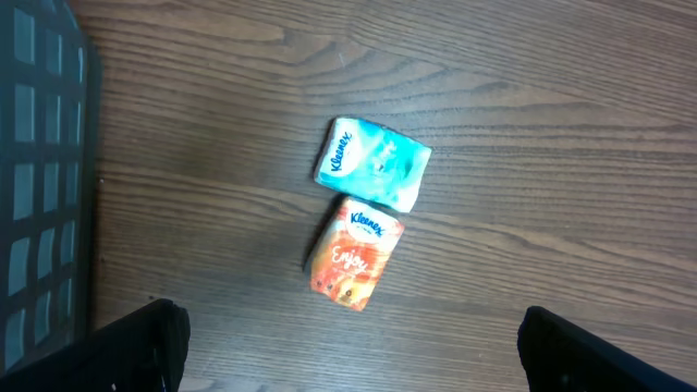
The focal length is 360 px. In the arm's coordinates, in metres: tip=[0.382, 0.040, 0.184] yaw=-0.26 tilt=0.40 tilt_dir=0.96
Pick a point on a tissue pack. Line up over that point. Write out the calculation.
Tissue pack: at (374, 161)
Where the gripper would land: (314, 219)
Gap right in the image ≈ 0.042 m
Gap up in the image ≈ 0.046 m
Image right, in the arm's axes = (cos(yaw), sin(yaw)) = (cos(-0.26), sin(-0.26)) = (0.966, -0.257)
Image up, in the arm's axes = (-sin(yaw), cos(yaw)) = (0.257, 0.966)
Move = gap right × image right + gap up × image up = 0.042 × (0.966, -0.257) + 0.046 × (0.257, 0.966) = (0.052, 0.034) m
Goal = tip + move = (0.382, 0.040) + (0.052, 0.034) = (0.434, 0.074) m
Distance to move = √(0.052² + 0.034²) = 0.062 m
Lined up already (within 0.02 m)? 0.062 ≥ 0.02, so no
